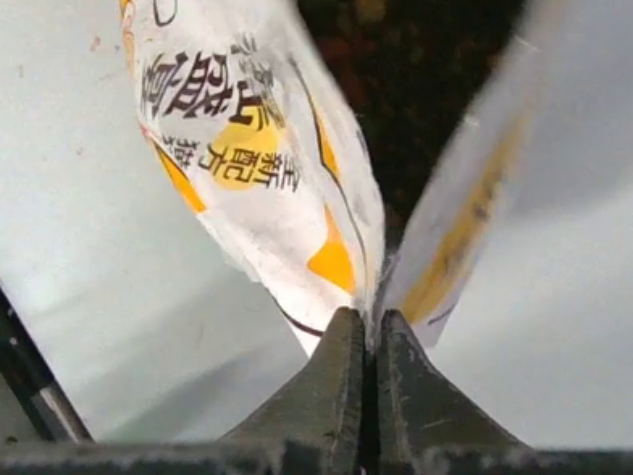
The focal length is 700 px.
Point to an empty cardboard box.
not found

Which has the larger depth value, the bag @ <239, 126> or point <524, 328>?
point <524, 328>

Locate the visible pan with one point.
visible pan not visible

